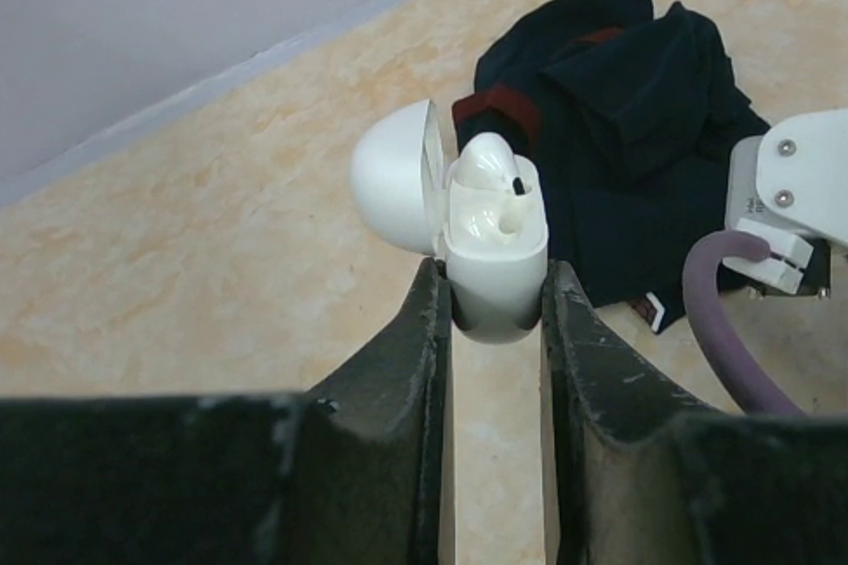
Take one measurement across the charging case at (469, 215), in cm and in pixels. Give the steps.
Physical span ≈ 4.6 cm
Opposite edges: (383, 119), (539, 294)
Span in pixels = √((539 - 383)² + (294 - 119)²) = 234 px
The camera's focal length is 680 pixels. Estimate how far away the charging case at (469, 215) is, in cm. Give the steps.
Depth = focal length × physical span / span in pixels = 680 × 4.6 / 234 = 13.4 cm
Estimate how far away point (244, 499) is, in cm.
3.9
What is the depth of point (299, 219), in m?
0.48
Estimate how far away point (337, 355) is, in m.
0.41
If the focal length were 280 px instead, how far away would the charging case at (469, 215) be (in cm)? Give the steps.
Depth = focal length × physical span / span in pixels = 280 × 4.6 / 234 = 5.5 cm
